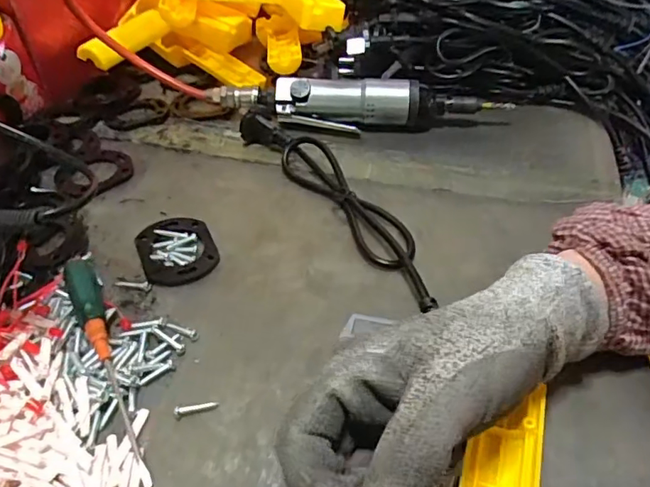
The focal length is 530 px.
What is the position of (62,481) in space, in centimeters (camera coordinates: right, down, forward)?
(-12.2, 11.2, 25.1)

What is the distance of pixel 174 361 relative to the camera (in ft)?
1.00

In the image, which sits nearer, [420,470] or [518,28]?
[420,470]

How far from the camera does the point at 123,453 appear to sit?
262 mm

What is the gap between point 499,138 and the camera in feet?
1.58

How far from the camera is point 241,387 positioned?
0.29 meters

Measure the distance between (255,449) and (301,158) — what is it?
24.5cm

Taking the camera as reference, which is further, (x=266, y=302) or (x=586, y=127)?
(x=586, y=127)

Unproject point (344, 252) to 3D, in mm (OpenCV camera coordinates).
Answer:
(14, 6, 367)

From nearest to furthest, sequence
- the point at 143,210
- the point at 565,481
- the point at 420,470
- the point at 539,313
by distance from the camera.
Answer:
the point at 420,470, the point at 539,313, the point at 565,481, the point at 143,210

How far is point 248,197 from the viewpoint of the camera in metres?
0.41

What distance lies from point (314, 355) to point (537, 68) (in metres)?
0.37

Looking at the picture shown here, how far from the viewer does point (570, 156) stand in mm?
448

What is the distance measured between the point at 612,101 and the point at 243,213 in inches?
14.80

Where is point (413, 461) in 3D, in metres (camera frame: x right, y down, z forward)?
(0.030, 0.074, 0.177)

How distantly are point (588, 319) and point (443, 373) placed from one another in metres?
0.10

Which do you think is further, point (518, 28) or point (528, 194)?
point (518, 28)

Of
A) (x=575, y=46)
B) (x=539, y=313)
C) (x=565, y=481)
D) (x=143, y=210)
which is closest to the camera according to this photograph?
(x=539, y=313)

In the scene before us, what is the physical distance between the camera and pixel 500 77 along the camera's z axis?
50.6cm

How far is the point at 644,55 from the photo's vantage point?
1.717ft

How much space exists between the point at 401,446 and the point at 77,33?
486 mm

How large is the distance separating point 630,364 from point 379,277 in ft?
0.52

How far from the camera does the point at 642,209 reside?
29.8 centimetres
